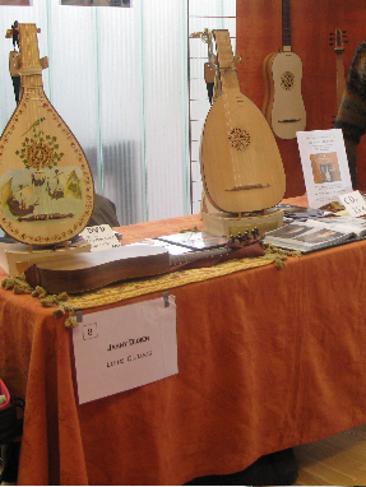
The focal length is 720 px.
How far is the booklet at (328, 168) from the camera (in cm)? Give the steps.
Opposite edges: (318, 129), (331, 202)
Actual size ≈ 22.0 cm
Size in pixels = √((331 - 318)² + (202 - 129)²) = 74 px
Distance = focal length · actual size / size in pixels = 720 · 22.0 / 74 = 214.1 cm
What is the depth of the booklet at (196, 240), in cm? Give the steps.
Opposite edges: (155, 239), (229, 239)
Actual size ≈ 18.3 cm
Size in pixels = 229 - 155 = 74 px
Distance = focal length · actual size / size in pixels = 720 · 18.3 / 74 = 178.1 cm
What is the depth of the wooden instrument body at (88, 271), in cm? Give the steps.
Opposite edges: (26, 281), (169, 257)
Actual size ≈ 29.3 cm
Size in pixels = √((169 - 26)² + (281 - 257)²) = 145 px
Distance = focal length · actual size / size in pixels = 720 · 29.3 / 145 = 145.5 cm
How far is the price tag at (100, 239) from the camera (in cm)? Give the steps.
Opposite edges: (82, 239), (117, 232)
Actual size ≈ 8.6 cm
Size in pixels = √((117 - 82)² + (239 - 232)²) = 36 px
Distance = focal length · actual size / size in pixels = 720 · 8.6 / 36 = 172.0 cm
